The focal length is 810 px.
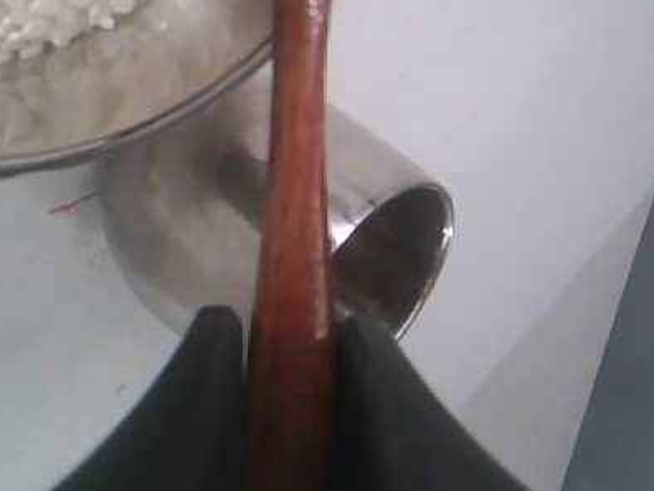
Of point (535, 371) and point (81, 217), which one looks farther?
point (535, 371)

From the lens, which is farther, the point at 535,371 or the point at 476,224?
the point at 535,371

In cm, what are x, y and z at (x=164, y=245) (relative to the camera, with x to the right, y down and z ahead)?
(-4.2, 0.0, 20.8)

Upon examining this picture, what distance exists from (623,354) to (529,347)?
0.559m

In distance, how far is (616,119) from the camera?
553 mm

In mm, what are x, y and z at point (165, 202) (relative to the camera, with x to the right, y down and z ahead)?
(-42, -11, 208)

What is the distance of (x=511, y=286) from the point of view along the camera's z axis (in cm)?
54.5

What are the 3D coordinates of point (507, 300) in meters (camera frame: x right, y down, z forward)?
(0.120, 0.036, 0.551)

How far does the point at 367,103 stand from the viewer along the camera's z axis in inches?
12.30

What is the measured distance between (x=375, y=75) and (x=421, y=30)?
0.093 feet

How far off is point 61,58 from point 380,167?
0.086 meters

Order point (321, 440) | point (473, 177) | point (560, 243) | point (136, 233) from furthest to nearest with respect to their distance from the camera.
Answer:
point (560, 243) > point (473, 177) > point (136, 233) > point (321, 440)

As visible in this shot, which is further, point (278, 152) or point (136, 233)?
point (136, 233)

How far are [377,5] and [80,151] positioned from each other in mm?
188

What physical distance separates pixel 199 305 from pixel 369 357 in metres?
0.105

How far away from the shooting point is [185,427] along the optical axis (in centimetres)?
8.8

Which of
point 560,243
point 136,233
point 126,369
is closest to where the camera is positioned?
point 136,233

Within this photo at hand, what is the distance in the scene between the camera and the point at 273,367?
11.0 centimetres

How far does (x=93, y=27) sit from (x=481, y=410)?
0.530 meters

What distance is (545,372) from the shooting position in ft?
2.347

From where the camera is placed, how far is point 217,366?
0.102m

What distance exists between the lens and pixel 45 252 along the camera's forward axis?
225mm

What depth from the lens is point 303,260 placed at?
0.110 meters
